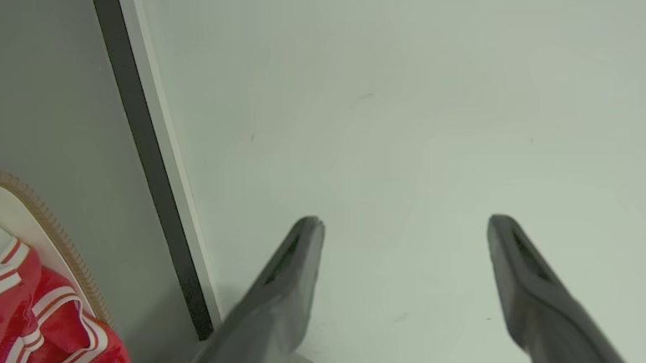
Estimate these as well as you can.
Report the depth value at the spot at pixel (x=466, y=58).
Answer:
around 52.0 centimetres
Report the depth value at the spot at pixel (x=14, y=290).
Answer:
around 35.9 centimetres
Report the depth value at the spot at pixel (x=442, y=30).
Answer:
around 51.3 centimetres
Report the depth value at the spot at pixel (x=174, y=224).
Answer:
around 78.0 centimetres
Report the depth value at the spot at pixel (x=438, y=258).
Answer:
around 68.0 centimetres
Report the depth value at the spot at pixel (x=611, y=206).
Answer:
around 55.1 centimetres
